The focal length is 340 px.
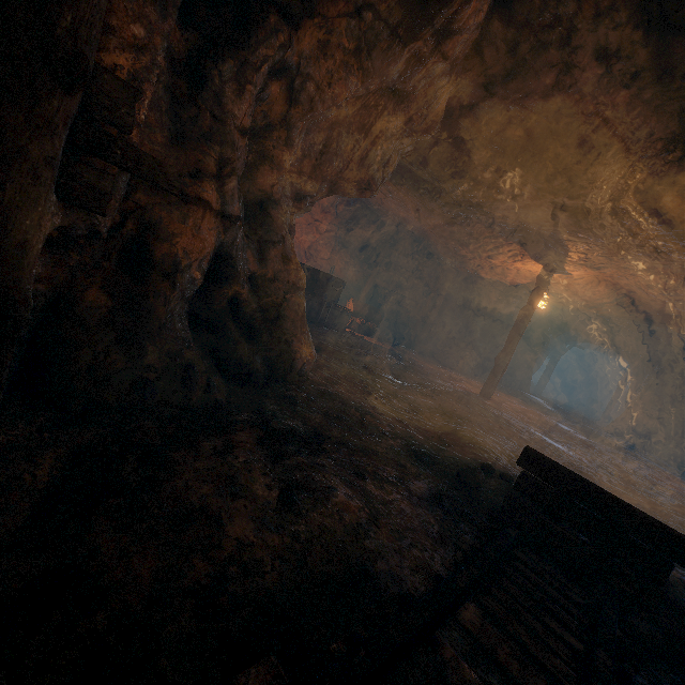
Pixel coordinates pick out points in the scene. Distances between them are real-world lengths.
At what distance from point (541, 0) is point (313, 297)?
904 centimetres

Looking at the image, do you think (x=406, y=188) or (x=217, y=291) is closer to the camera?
(x=217, y=291)

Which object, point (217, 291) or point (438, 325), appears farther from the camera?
point (438, 325)

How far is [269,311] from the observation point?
4.70 meters

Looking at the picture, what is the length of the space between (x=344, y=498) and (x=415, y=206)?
10188 mm

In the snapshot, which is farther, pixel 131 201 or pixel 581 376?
pixel 581 376

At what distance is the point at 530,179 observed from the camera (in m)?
6.27

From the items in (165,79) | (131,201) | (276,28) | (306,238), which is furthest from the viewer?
(306,238)

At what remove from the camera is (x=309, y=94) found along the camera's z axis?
421cm

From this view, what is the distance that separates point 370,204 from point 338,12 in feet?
38.5

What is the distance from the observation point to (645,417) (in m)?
16.8

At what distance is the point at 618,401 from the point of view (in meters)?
23.3

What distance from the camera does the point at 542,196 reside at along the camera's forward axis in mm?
6508

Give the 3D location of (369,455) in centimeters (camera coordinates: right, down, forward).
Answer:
(27, 114, 345)

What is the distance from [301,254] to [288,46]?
41.3ft

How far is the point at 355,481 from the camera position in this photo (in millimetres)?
2760

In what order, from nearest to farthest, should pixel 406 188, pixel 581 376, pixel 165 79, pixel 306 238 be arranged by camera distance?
1. pixel 165 79
2. pixel 406 188
3. pixel 306 238
4. pixel 581 376

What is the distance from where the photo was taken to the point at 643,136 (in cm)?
459

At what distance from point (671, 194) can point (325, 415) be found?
20.1 feet

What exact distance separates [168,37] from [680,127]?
585 cm

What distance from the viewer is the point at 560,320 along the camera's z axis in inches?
769

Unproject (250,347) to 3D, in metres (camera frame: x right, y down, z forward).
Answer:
(-1.11, 0.06, 4.17)

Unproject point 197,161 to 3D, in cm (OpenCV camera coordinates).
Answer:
(-141, -176, 332)
